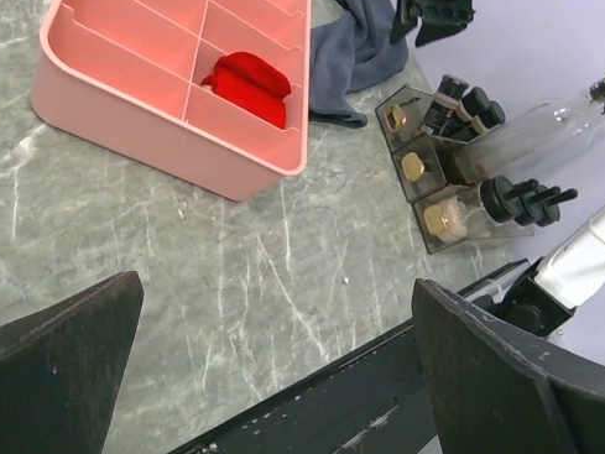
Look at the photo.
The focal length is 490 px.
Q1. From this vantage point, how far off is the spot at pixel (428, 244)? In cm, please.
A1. 67.9 centimetres.

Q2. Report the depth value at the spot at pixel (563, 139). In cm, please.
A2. 68.8 centimetres.

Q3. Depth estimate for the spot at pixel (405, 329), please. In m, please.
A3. 0.582 metres.

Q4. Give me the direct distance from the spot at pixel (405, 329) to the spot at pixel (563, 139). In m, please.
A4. 0.365 metres.

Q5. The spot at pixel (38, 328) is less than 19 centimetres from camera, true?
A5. Yes.

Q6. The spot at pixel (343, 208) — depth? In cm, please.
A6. 59.7 centimetres.

